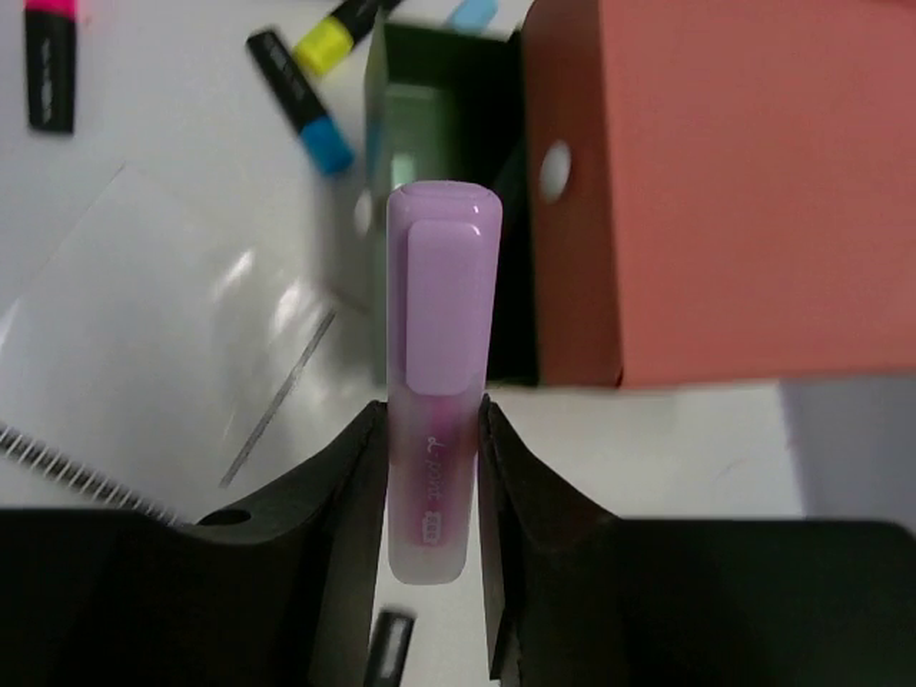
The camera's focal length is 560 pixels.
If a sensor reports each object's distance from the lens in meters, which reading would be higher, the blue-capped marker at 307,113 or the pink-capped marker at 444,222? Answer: the blue-capped marker
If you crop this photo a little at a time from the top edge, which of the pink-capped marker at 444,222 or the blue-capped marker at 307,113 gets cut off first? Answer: the blue-capped marker
